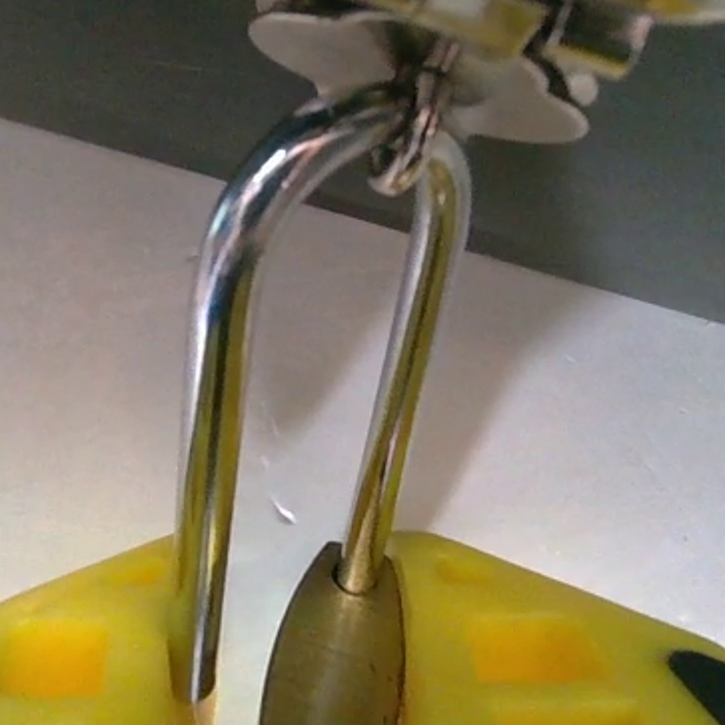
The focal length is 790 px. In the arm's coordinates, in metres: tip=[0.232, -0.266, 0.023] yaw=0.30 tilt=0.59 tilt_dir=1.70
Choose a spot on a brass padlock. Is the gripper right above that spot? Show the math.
Brass padlock: at (336, 656)
Going straight down, the gripper lands at: (299, 576)
Error right in the image ~ 0.003 m
Error up in the image ~ -0.005 m
Image right, in the arm's axes = (cos(yaw), sin(yaw)) = (cos(0.30), sin(0.30)) = (0.955, 0.296)
Image up, in the arm's axes = (-sin(yaw), cos(yaw)) = (-0.296, 0.955)
Move = error right * image right + error up * image up = 0.003 * (0.955, 0.296) + (-0.005) * (-0.296, 0.955) = (0.004, -0.004) m
Target = tip + move = (0.232, -0.266) + (0.004, -0.004) = (0.236, -0.270) m
Distance to move = sqrt(0.004**2 + (-0.004)**2) = 0.006 m
Lined up (within 0.02 m)? 0.006 < 0.02, so yes
